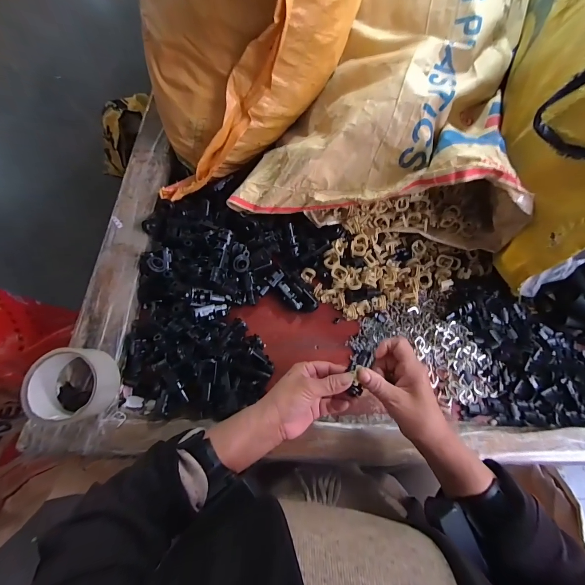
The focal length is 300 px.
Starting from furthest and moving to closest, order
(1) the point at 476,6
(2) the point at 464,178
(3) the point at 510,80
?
(3) the point at 510,80 > (1) the point at 476,6 > (2) the point at 464,178

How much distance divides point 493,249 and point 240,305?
408 millimetres

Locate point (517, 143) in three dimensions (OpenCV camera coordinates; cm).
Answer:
(30.7, -20.4, 41.3)

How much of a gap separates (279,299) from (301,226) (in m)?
0.130

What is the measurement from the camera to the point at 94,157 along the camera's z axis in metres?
1.820

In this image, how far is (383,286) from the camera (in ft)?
1.635

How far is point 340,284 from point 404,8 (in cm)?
43.6

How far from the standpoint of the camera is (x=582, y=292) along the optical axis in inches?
17.69

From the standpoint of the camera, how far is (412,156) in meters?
0.427

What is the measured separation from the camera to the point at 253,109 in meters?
0.461

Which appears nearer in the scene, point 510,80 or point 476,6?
point 476,6

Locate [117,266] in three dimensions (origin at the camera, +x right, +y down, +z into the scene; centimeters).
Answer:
(-27.0, -4.1, 46.7)

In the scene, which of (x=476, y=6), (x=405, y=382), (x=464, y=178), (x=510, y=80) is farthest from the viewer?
(x=510, y=80)

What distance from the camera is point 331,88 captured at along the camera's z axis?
50.7 centimetres

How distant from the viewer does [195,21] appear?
392 mm

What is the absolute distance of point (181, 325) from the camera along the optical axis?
16.55 inches

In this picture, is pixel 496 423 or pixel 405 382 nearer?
pixel 405 382

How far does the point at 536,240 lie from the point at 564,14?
11.92 inches

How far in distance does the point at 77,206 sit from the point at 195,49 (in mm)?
1795

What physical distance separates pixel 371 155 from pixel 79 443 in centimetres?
54.8

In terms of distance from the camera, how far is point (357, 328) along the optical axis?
1.576 ft

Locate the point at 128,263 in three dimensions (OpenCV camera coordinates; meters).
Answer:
(-0.255, -0.045, 0.470)

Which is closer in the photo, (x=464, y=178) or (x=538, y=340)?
(x=464, y=178)
